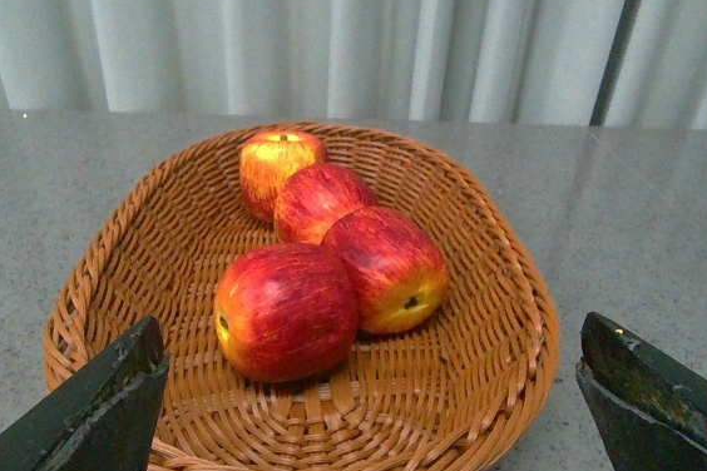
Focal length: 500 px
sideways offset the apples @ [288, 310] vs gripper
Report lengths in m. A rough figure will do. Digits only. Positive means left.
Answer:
0.02
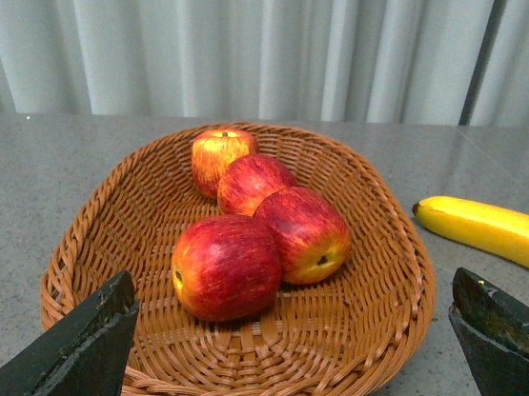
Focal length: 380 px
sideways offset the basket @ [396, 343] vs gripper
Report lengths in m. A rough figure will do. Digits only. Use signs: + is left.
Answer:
-0.06
